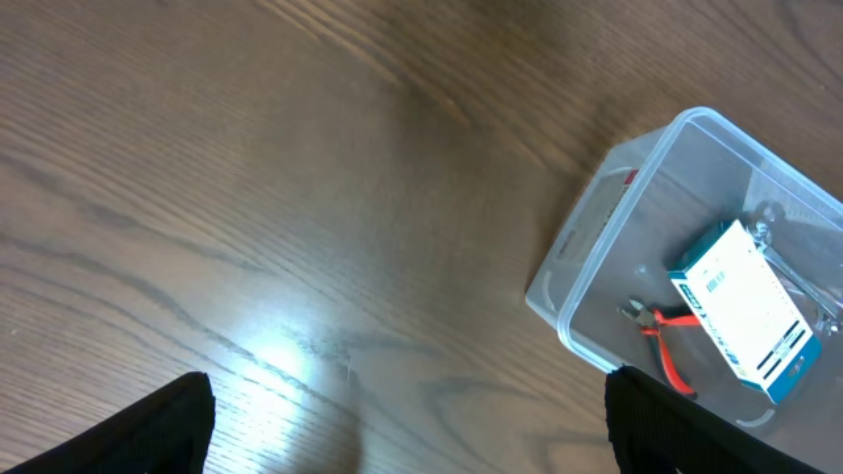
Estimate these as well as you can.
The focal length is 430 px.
1. How big is the sideways gap from the hand to the pliers, and which way in cm? Leave out the unit. Count left as positive.
-20.7
2. How big is the sideways gap from the hand to the container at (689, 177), and which way in cm? Leave out the unit. Use signs: + is left.
-23.8
3. From the fingertips, how far forward (along the gripper axis) is the pliers in cm? Leave out the unit.
24.4
4. fingertips to the container, forward component along the gripper's pointing direction only in cm? Leave out the unit.
29.5
